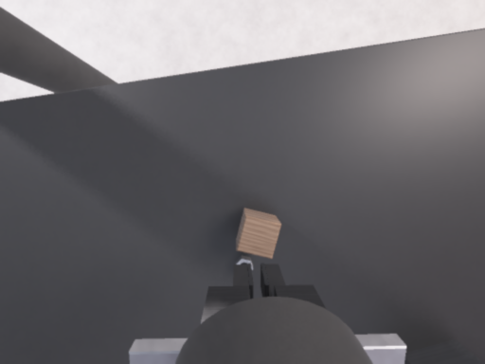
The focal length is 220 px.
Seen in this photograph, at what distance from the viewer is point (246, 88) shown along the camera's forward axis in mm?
214

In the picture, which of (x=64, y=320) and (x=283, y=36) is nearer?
(x=64, y=320)

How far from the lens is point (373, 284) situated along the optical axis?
0.24m

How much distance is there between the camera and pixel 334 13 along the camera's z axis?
781 mm

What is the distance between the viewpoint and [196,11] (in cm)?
77.1

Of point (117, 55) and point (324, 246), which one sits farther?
point (117, 55)

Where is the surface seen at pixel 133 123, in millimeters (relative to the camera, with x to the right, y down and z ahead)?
(-106, -57, 215)

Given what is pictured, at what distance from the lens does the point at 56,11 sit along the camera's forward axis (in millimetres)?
762

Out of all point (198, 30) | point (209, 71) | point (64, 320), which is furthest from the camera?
point (198, 30)

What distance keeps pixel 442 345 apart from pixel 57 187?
0.44 meters

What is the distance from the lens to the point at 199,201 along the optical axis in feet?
0.73

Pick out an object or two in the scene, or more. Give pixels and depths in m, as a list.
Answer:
- nut [243, 259]: 0.221 m
- cube [258, 233]: 0.194 m

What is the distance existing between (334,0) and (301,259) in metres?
0.94

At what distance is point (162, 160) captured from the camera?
0.22m

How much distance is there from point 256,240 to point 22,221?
0.24 m

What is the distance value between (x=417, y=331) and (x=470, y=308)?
6.2cm

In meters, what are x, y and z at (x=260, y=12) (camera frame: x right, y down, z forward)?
(0.065, -0.592, 0.776)

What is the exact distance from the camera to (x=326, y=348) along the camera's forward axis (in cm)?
5.2
